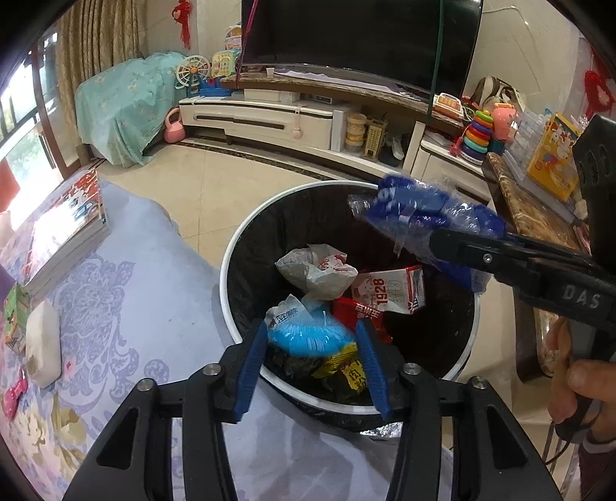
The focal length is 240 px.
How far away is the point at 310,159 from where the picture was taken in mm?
1131

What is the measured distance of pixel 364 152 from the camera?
3.432 ft

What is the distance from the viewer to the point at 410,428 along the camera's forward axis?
0.050 m

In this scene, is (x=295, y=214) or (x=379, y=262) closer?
(x=295, y=214)

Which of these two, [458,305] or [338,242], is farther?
[338,242]

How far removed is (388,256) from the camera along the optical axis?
0.791ft

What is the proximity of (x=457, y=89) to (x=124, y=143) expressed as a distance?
187.8cm

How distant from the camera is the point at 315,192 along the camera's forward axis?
0.213 metres

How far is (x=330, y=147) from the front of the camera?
40.66 inches

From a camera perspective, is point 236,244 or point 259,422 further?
point 236,244

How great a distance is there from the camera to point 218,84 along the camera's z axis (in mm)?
1044

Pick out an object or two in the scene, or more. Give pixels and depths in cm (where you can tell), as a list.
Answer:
- crumpled white bag (316, 270)
- marble side table (539, 216)
- milk carton (389, 289): 22.7 cm
- white block (44, 343)
- lilac flowered cloth (116, 289): 16.3 cm
- crushed light-blue bottle (312, 341)

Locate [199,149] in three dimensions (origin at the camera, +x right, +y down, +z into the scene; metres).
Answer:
(-0.720, -0.740, 1.273)

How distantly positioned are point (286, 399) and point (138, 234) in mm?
216

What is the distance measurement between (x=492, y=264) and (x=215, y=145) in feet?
5.145

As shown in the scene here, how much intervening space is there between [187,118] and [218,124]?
1.070 ft

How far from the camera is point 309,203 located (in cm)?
21.7

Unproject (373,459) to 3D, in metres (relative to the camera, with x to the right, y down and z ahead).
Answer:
(0.040, 0.127, 0.113)
